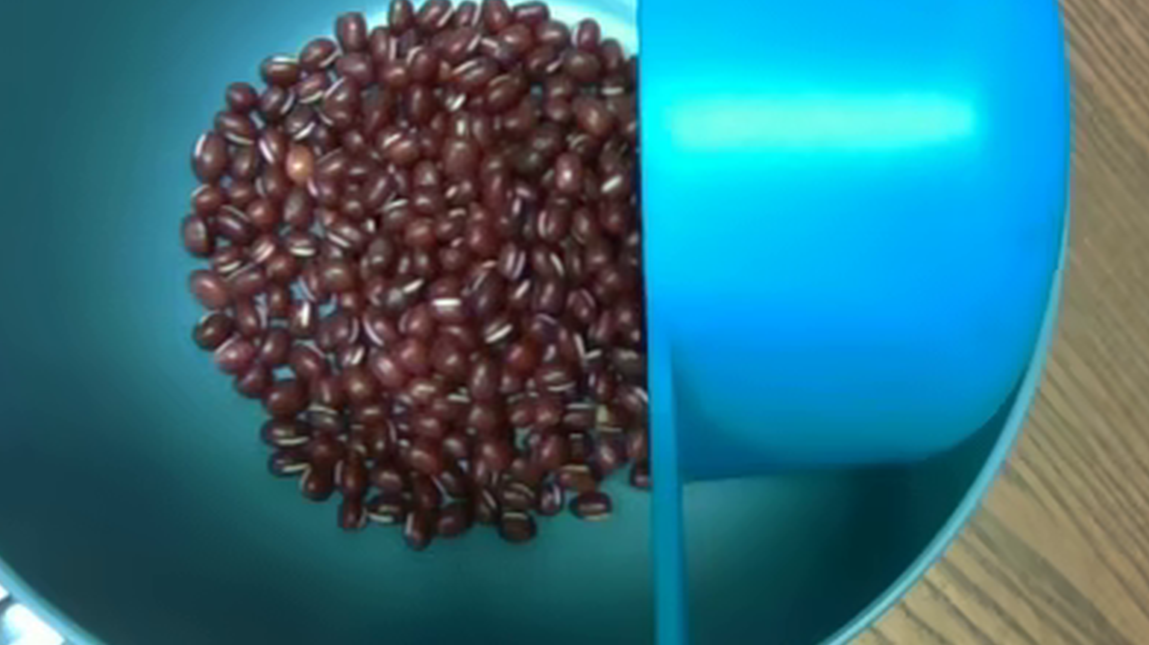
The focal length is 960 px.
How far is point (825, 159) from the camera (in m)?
0.093
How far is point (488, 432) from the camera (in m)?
0.180
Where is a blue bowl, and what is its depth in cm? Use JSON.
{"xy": [45, 27], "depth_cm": 14.5}
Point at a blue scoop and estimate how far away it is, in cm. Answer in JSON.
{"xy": [851, 39], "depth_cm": 9.3}
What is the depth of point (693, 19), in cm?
9.3
